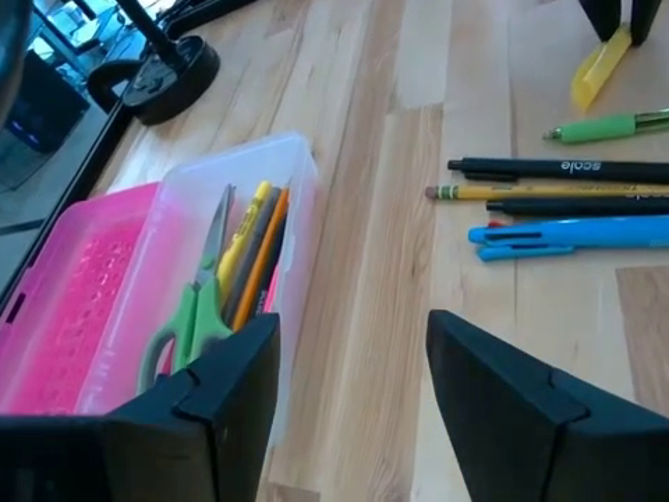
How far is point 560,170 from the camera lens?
0.247 m

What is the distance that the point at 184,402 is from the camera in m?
0.062

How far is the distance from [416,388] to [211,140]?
331mm

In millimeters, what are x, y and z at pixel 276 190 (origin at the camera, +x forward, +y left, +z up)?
(335, 43, 45)

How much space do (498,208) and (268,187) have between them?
0.169m

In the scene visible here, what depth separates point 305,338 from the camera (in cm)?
26.7

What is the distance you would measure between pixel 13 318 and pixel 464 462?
1.342ft

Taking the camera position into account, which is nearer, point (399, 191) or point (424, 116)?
point (399, 191)

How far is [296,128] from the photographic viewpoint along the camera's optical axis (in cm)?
39.3

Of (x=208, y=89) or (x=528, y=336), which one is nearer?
(x=528, y=336)

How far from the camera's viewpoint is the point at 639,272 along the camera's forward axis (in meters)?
0.209

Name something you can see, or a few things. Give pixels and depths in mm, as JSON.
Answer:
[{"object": "pencil", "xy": [591, 191], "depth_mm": 236}, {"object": "blue pen", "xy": [619, 234], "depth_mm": 213}]

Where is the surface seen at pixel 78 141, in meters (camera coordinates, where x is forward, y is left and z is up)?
(3.088, 1.799, 0.769)

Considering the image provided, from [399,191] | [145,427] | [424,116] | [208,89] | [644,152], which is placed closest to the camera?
[145,427]

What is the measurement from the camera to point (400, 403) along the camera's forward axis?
0.728 ft

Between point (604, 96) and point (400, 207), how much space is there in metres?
0.134

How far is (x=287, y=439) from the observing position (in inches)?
9.29

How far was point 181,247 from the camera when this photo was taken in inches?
14.02
